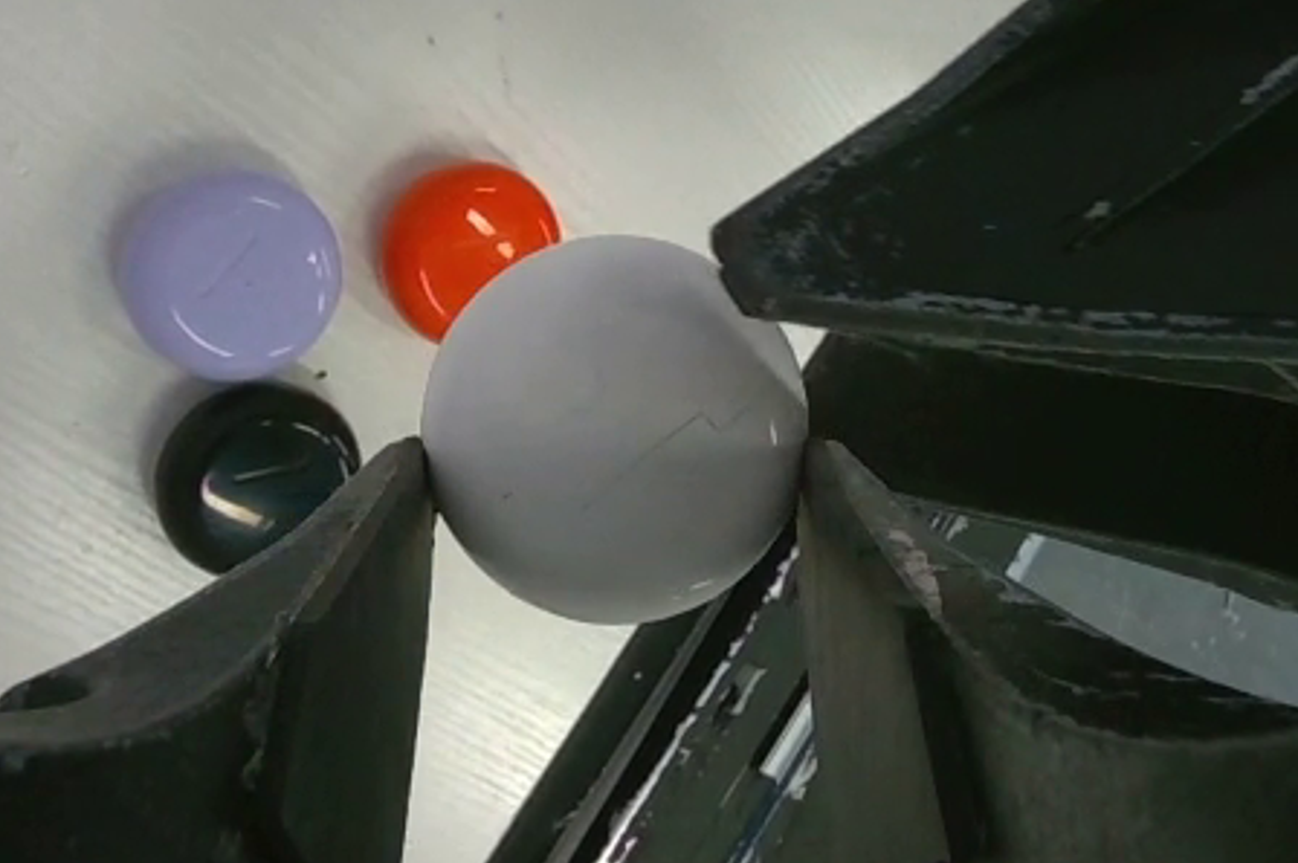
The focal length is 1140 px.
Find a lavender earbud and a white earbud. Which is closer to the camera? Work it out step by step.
Lavender earbud: pixel (230, 273), depth ≈ 25.1 cm
White earbud: pixel (609, 415), depth ≈ 12.9 cm
Compare the depths: 12.9 < 25.1
Closer: white earbud
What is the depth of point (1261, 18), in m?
0.114
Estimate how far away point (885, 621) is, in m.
0.089
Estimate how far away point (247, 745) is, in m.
0.066
